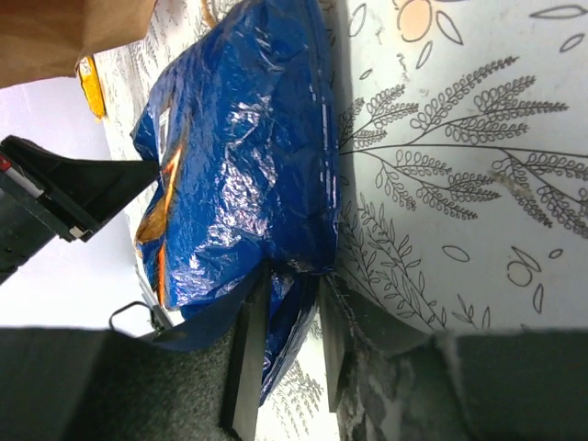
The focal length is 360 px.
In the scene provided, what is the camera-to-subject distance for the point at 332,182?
120 millimetres

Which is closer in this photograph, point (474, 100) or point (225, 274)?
point (474, 100)

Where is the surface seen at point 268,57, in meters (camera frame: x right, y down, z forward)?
(-0.009, -0.053, 0.114)

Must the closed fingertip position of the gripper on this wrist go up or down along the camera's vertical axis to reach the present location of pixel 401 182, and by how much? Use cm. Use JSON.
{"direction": "up", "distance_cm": 3.1}

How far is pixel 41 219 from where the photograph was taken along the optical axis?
28.9cm

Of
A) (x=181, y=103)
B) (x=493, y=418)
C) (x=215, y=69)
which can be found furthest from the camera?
(x=181, y=103)

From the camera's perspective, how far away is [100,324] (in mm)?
797

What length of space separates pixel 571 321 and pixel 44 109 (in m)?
0.824

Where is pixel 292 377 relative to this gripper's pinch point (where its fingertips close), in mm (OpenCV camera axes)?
(-2, 71, 60)

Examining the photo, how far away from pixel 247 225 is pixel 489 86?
8.5cm

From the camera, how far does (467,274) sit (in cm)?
9.6

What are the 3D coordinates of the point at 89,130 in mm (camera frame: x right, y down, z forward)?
(-412, -188, 707)

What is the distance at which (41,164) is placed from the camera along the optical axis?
29.7cm

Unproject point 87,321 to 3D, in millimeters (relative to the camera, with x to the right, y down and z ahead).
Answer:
(-459, 211, 780)

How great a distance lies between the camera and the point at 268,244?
5.05 inches

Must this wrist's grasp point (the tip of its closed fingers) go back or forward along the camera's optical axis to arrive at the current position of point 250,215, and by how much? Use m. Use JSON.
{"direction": "back", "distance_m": 0.022}

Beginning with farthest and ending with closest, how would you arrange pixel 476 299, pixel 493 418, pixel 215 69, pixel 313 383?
pixel 313 383 → pixel 215 69 → pixel 476 299 → pixel 493 418

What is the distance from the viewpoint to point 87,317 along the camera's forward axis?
2.553 ft

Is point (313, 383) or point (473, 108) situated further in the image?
point (313, 383)

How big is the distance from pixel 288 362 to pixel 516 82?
0.128 metres

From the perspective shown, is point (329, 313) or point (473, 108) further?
point (329, 313)

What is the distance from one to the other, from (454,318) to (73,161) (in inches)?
12.87

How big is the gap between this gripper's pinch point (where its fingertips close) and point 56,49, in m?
0.232

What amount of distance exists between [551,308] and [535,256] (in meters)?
0.012

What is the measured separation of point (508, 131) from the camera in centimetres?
7.8

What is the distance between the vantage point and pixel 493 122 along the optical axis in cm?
8.0

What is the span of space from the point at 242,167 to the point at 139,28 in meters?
0.155
